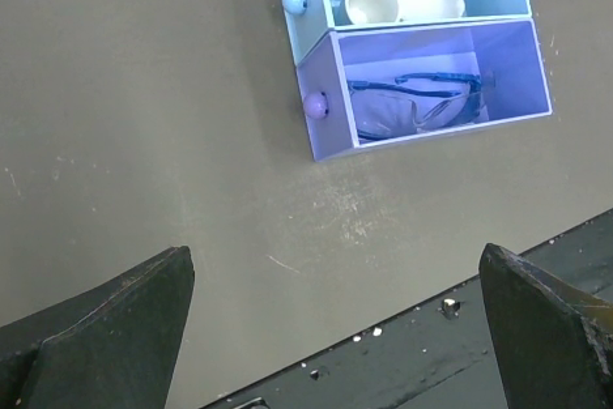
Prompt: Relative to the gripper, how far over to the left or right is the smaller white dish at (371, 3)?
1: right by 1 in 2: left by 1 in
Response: 1

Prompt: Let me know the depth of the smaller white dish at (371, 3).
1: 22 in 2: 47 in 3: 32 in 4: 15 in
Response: 4

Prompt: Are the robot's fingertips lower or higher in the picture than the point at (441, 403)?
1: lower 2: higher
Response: 2

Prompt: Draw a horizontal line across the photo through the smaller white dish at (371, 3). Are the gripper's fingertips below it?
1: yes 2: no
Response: 1

